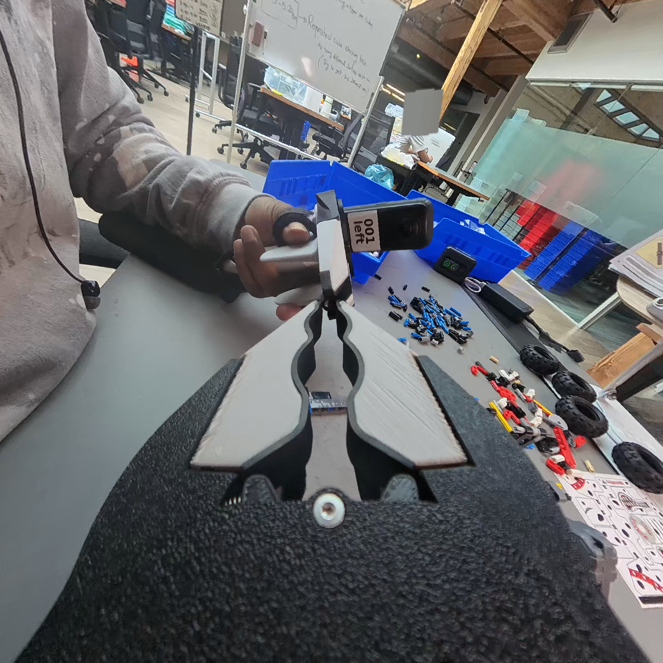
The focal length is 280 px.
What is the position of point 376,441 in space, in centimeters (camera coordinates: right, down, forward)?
(1.1, 2.7, 6.9)

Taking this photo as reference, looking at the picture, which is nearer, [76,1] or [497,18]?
[76,1]

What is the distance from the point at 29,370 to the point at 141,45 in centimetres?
509.4

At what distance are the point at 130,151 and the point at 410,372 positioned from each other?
0.34m

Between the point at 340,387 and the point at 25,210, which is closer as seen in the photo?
the point at 25,210

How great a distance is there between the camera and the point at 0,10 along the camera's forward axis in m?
0.15

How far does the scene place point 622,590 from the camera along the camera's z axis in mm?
219

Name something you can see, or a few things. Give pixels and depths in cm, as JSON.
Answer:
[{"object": "grey table", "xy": [150, 358], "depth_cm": 21.4}, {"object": "sticker sheet", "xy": [620, 520], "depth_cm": 27.3}]

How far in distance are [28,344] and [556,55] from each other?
7021mm

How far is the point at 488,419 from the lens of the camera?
0.243ft

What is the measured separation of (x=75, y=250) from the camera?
0.21 metres

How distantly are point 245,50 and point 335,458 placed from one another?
8.384 ft

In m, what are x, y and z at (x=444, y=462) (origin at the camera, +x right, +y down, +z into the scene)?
(0.026, 0.030, 0.064)

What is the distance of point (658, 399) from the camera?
8.470 feet

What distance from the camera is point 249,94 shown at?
2751 mm

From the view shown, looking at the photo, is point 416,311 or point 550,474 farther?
point 416,311

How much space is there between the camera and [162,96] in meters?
3.92

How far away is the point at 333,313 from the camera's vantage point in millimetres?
151
